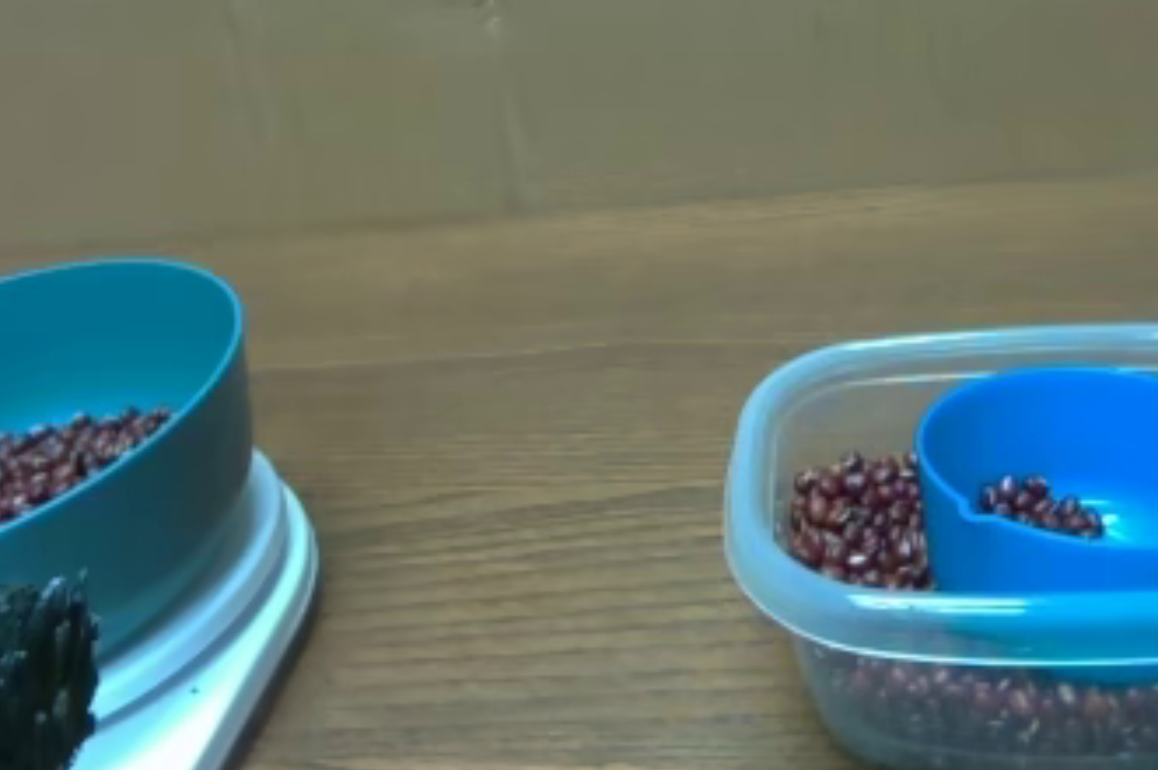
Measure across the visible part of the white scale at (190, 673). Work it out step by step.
Physical size: about 3.9 cm
Edges: (135, 644), (254, 712)
Apparent size = sqrt((254 - 135)^2 + (712 - 644)^2) = 137 px
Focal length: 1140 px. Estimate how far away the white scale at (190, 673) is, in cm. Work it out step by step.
Depth = focal length * physical size / apparent size = 1140 * 3.9 / 137 = 32.5 cm
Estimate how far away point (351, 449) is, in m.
0.459
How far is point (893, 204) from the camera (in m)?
0.601
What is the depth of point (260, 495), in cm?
36.8
